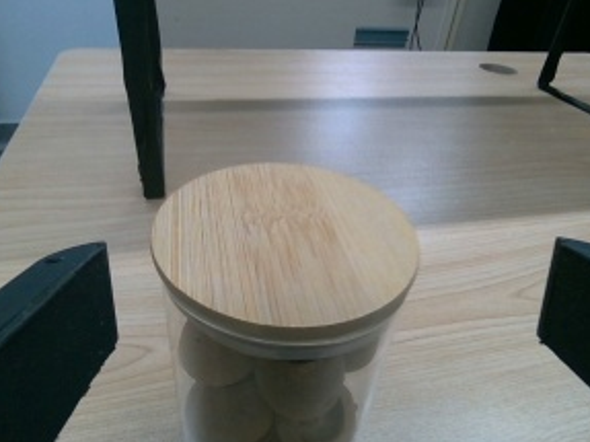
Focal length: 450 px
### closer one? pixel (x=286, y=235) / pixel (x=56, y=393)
pixel (x=56, y=393)

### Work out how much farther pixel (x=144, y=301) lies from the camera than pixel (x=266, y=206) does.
9.4 cm

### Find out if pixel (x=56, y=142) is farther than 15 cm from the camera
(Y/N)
Y

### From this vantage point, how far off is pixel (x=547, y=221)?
32.1 cm

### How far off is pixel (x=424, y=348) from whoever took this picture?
21.4 cm

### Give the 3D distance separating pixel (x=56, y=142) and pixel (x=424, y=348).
33.2 cm

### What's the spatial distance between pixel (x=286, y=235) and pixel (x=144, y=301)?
13.5 cm

